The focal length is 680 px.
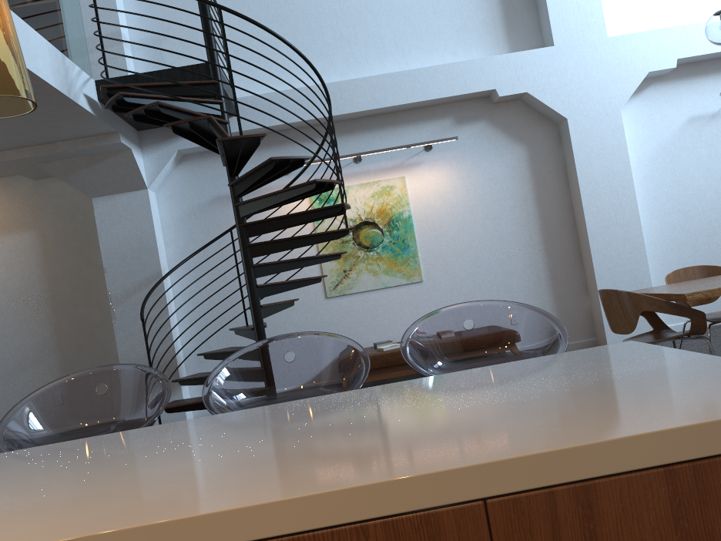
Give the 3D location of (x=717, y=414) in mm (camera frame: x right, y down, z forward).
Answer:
(531, 214, 1013)

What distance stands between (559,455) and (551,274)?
699cm

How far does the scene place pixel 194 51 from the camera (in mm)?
7672

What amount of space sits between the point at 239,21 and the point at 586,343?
5.32 meters

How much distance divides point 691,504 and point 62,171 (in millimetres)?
7122

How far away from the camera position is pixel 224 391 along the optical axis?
86.1 inches

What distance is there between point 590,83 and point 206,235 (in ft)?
14.9

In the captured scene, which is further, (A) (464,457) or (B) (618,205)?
(B) (618,205)

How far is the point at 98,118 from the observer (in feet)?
19.9

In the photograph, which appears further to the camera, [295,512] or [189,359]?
[189,359]

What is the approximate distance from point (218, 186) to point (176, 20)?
191cm

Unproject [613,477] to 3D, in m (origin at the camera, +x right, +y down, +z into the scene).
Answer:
(0.36, 0.30, 0.98)

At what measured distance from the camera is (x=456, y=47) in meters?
7.75

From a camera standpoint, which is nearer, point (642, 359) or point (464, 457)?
point (464, 457)

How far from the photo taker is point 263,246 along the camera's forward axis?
615cm

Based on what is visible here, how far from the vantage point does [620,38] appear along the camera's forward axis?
7.50m

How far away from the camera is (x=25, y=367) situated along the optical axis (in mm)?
7526

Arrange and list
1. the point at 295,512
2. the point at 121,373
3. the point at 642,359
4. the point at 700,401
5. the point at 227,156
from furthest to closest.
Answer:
1. the point at 227,156
2. the point at 121,373
3. the point at 642,359
4. the point at 700,401
5. the point at 295,512

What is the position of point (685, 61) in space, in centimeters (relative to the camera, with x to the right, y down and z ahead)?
(365, -235, 768)

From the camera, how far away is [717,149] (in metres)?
7.81

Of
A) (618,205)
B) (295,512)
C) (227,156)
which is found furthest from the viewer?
(618,205)

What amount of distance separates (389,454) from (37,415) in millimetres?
1573

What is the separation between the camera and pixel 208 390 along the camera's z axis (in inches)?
83.4
